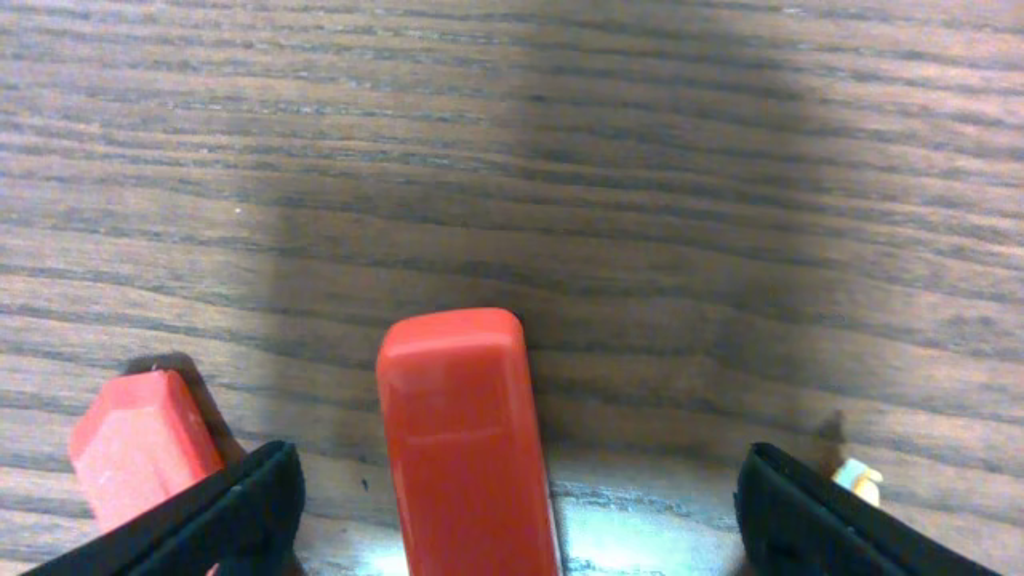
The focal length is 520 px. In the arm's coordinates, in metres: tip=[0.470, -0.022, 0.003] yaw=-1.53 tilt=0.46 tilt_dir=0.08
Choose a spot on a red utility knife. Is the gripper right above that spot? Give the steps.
Red utility knife: at (453, 368)
Where the gripper would land: (511, 472)
Gap right in the image ≈ -0.006 m
Gap up in the image ≈ 0.023 m
Image right, in the arm's axes = (cos(yaw), sin(yaw)) = (cos(-1.53), sin(-1.53)) = (0.041, -0.999)
Image up, in the arm's axes = (-sin(yaw), cos(yaw)) = (0.999, 0.041)
Move = gap right × image right + gap up × image up = -0.006 × (0.041, -0.999) + 0.023 × (0.999, 0.041) = (0.023, 0.007) m
Goal = tip + move = (0.470, -0.022) + (0.023, 0.007) = (0.493, -0.015) m
Length of the move = √(0.023² + 0.007²) = 0.024 m
Lined up (within 0.02 m)? 0.024 ≥ 0.02, so no
